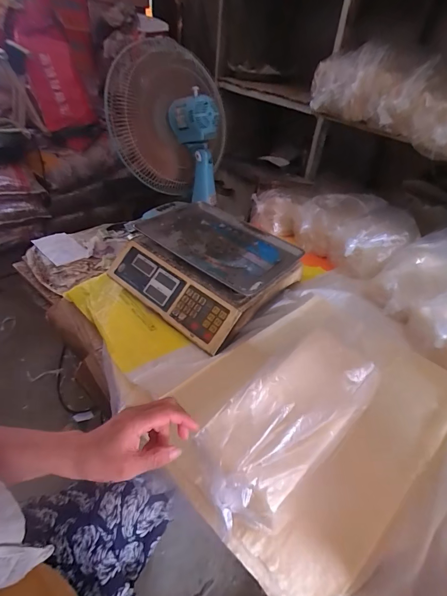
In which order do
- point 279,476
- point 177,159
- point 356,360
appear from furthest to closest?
point 177,159 > point 356,360 > point 279,476

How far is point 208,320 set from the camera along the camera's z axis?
61.3cm

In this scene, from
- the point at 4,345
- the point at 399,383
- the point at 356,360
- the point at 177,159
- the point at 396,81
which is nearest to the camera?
the point at 356,360

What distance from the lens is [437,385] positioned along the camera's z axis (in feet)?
1.861

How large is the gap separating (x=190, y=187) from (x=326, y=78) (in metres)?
0.499

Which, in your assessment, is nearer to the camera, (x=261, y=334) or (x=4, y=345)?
(x=261, y=334)

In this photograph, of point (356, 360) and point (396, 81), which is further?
point (396, 81)

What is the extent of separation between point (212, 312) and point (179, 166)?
604mm

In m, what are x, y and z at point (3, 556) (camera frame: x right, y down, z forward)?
(-0.179, 0.211, 0.262)

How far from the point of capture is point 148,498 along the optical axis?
492mm

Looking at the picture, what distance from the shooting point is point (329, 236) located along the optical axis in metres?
0.873

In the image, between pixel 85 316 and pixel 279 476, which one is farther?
pixel 85 316

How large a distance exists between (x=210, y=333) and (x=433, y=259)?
1.796 feet

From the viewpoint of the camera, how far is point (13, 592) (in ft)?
0.992

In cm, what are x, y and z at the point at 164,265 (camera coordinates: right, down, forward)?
(-12.5, -6.9, 68.5)

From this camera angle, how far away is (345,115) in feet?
2.941

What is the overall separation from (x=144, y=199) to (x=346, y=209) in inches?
45.97

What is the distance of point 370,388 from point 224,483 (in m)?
0.227

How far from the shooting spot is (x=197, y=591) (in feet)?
2.377

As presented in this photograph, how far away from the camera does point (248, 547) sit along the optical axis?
390 millimetres

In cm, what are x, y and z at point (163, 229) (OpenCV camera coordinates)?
(-13.6, -15.6, 73.2)

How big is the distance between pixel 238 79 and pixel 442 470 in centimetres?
144.9

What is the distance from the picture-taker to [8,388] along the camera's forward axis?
109.0 centimetres
